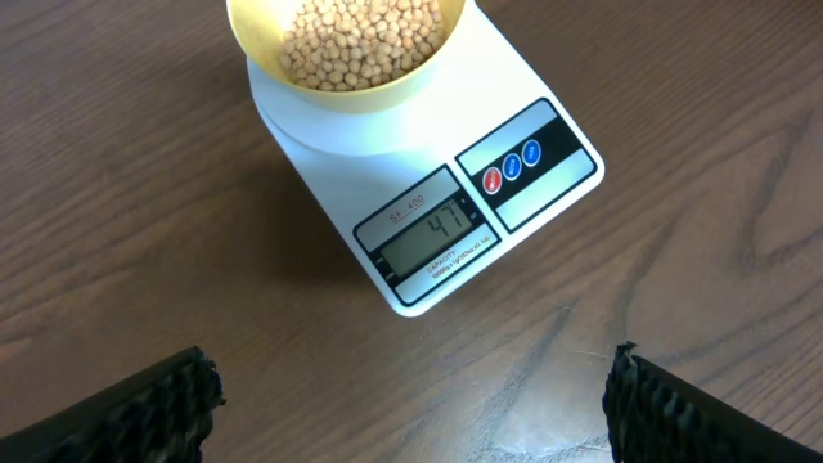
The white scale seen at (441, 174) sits 0.163 m from the gripper's fingertips.
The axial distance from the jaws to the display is 0.147 m.
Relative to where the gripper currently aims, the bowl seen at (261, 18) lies 0.078 m left and 0.077 m up.
